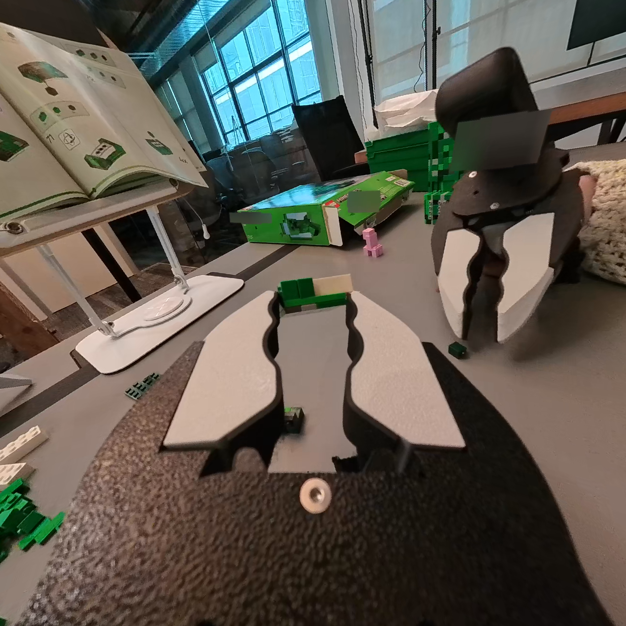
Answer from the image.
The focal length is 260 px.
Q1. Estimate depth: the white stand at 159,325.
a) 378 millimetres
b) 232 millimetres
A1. a

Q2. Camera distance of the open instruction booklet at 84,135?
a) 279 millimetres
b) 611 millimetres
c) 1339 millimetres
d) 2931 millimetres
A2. a

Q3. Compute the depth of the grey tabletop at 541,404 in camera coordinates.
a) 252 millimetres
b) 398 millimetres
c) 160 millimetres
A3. c

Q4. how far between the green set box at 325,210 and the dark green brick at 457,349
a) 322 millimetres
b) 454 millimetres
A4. a

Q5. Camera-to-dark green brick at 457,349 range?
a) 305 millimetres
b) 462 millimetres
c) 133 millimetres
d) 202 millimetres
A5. d

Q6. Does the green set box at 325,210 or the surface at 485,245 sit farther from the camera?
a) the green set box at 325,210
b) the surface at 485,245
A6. a

